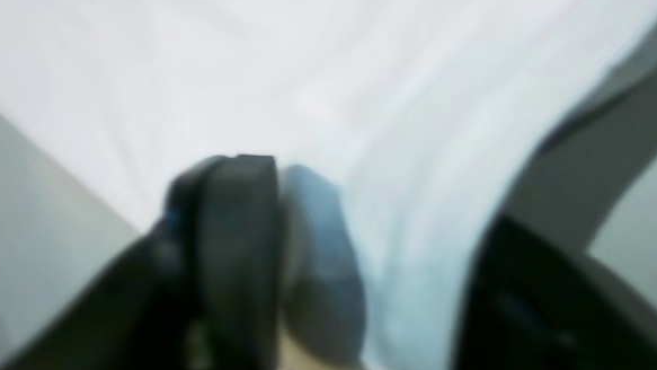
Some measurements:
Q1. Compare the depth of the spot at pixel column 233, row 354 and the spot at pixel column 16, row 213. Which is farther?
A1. the spot at pixel column 16, row 213

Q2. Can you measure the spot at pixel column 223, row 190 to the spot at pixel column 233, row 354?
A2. 2.3 cm

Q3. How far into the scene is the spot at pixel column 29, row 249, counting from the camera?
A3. 19.2 cm

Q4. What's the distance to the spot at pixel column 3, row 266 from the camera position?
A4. 20.1 cm

